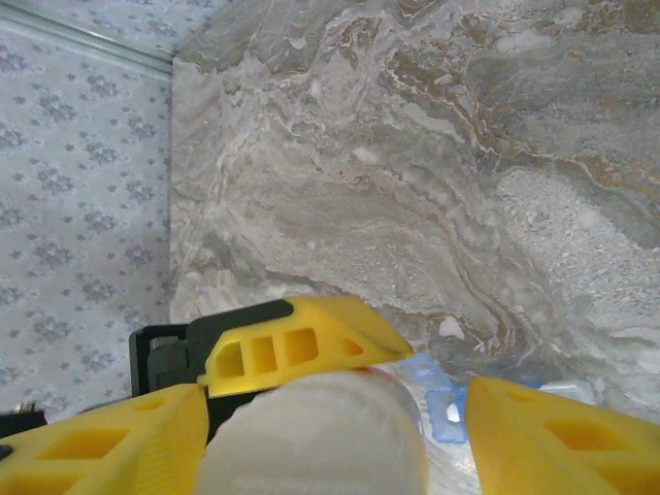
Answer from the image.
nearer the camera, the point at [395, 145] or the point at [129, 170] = The point at [395, 145].
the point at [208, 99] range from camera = 61.1 cm.
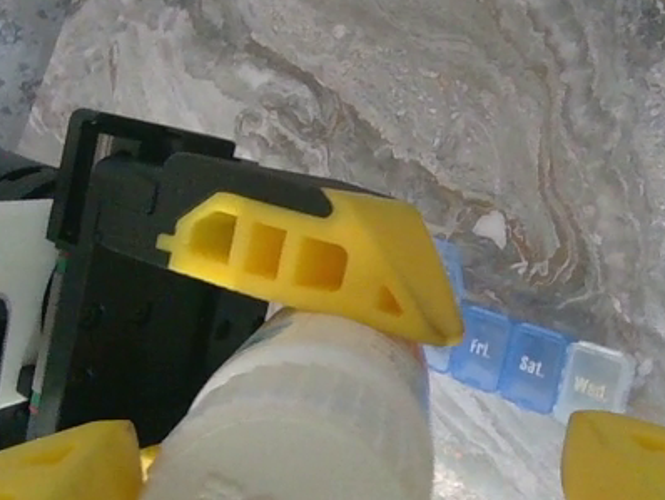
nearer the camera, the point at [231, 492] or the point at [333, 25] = The point at [231, 492].
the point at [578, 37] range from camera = 34.2 cm.
